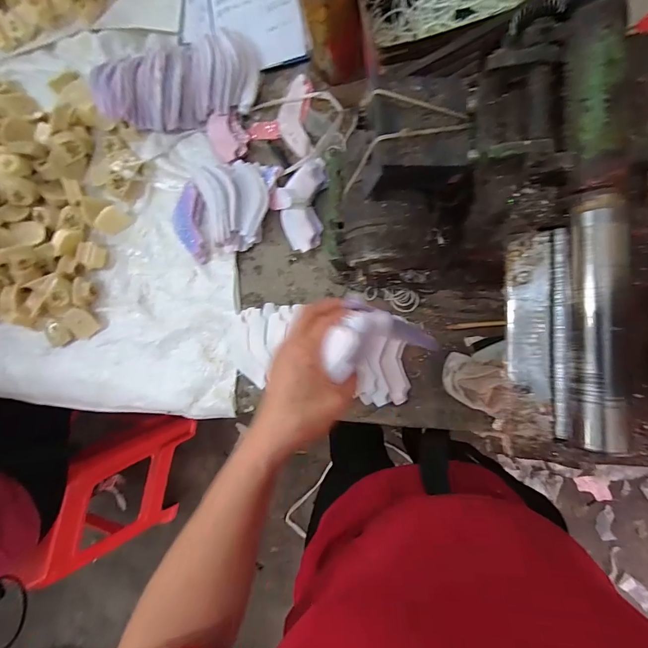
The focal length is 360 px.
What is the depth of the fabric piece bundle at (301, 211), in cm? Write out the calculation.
Edge pixels: (307, 160), (303, 252)
Real size ≈ 13.5 cm
Size in pixels = sqrt((307 - 303)^2 + (252 - 160)^2) = 92 px
Distance = focal length * real size / size in pixels = 360 * 13.5 / 92 = 52.8 cm
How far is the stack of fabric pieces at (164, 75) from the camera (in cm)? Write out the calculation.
Edge pixels: (97, 107), (260, 65)
Real size ≈ 25.9 cm
Size in pixels = sqrt((260 - 97)^2 + (107 - 65)^2) = 168 px
Distance = focal length * real size / size in pixels = 360 * 25.9 / 168 = 55.5 cm
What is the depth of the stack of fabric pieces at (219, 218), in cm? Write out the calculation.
Edge pixels: (173, 210), (267, 210)
Real size ≈ 13.9 cm
Size in pixels = 267 - 173 = 94 px
Distance = focal length * real size / size in pixels = 360 * 13.9 / 94 = 53.2 cm
